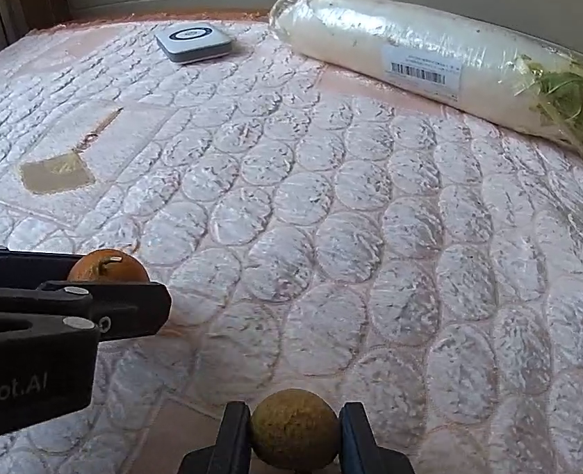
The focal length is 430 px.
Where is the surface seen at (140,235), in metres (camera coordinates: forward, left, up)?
(0.202, 0.074, 0.002)

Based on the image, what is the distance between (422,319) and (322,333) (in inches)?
1.63

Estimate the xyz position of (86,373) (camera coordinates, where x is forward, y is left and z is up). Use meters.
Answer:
(0.071, 0.039, -0.025)

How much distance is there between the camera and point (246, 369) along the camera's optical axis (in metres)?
0.149

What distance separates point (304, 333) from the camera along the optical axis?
16.0 centimetres

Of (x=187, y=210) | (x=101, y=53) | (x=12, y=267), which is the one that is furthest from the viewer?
(x=101, y=53)

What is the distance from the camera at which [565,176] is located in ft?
0.786

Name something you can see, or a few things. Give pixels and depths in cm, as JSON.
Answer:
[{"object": "cloth", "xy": [353, 246], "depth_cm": 19.1}, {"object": "radish", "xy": [464, 76], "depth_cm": 26.2}, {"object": "orange", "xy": [108, 267], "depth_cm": 13.7}]

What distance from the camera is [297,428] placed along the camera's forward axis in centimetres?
10.0

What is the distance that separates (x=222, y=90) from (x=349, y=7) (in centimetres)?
11.8

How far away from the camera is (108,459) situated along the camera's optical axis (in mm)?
122

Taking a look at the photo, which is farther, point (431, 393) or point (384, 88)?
point (384, 88)

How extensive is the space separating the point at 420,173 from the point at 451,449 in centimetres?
15.4

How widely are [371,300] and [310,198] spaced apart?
0.226 feet

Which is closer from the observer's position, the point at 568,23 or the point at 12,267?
the point at 12,267

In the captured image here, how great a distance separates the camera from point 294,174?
237mm

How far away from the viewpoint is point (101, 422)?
0.132 meters

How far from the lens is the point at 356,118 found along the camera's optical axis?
28.3 cm
